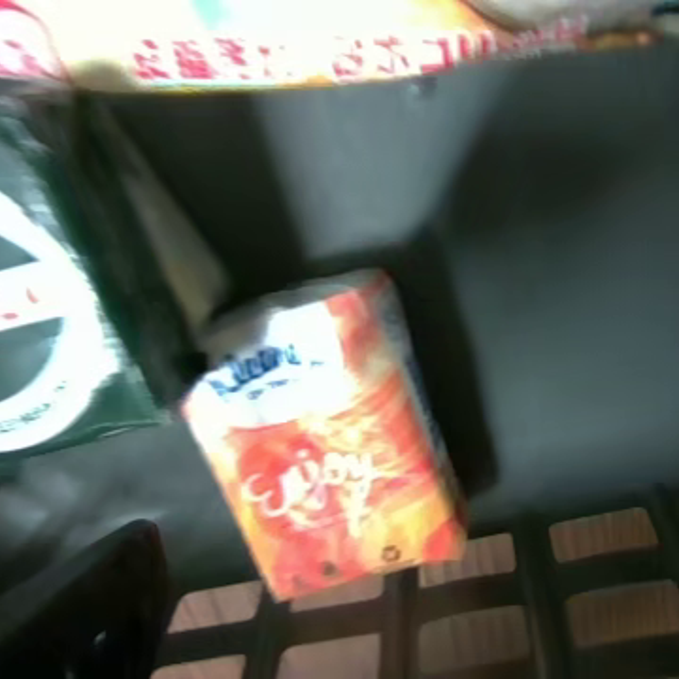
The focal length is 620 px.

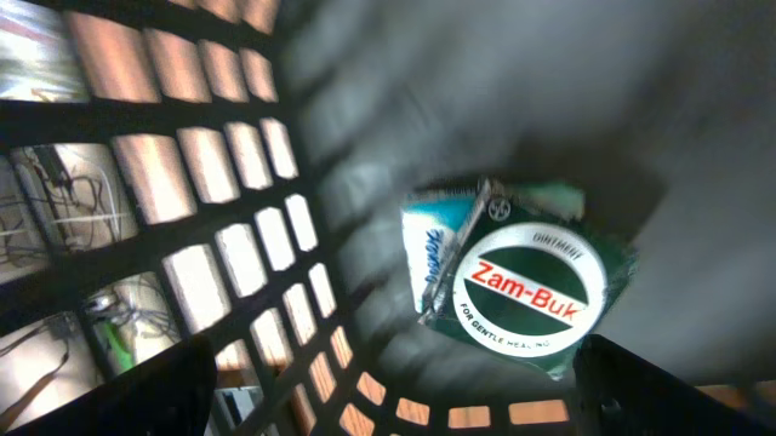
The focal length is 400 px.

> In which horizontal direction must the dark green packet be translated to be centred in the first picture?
right
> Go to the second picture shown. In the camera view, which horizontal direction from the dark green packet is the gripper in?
left
